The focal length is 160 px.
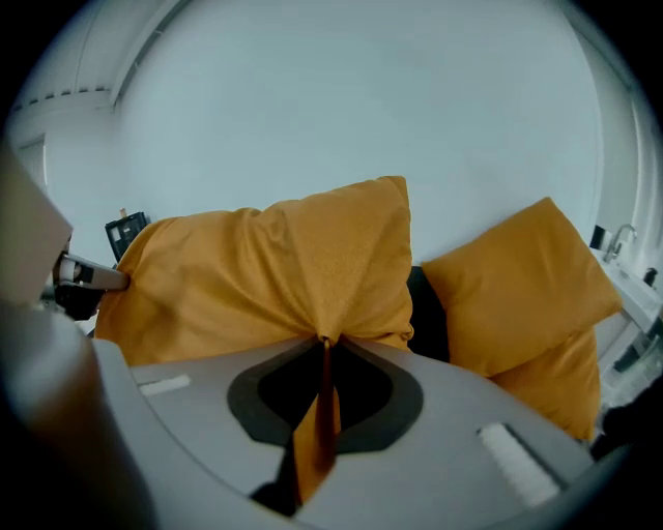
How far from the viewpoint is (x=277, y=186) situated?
1.752ft

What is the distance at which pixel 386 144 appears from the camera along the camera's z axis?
38.2 cm

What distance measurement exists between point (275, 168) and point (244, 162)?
14.9 centimetres

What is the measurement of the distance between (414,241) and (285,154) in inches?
21.07

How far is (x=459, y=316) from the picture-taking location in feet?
1.00

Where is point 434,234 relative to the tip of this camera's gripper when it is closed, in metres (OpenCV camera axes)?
(0.348, -0.139, 0.354)

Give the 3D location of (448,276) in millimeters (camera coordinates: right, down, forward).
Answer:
(316, 45, 367)

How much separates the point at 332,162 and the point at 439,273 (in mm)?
472

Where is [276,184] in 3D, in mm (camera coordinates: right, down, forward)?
(-206, -282, 531)

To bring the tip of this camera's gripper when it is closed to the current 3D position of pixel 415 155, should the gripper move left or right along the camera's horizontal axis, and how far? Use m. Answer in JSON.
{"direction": "right", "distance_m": 0.253}

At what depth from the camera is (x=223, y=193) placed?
1.977ft

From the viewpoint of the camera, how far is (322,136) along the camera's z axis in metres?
0.41

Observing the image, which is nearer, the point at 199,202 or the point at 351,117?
the point at 351,117

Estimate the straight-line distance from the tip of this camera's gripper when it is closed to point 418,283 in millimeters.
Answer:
473

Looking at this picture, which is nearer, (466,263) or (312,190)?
(466,263)

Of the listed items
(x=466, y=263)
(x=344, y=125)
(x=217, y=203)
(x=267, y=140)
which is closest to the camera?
(x=466, y=263)

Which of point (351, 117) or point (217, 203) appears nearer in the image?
point (351, 117)

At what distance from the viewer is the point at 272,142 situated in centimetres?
45.5

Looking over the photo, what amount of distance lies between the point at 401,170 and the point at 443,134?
17.4cm

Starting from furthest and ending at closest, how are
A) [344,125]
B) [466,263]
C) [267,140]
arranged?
[267,140] > [344,125] > [466,263]

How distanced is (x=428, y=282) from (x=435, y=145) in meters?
0.42

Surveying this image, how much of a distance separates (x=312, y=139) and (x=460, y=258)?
1.847 feet

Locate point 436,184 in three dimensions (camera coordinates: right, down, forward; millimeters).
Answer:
(316, -229, 393)

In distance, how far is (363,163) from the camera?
42.7cm

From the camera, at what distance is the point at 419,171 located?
0.39 metres

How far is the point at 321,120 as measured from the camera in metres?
0.39
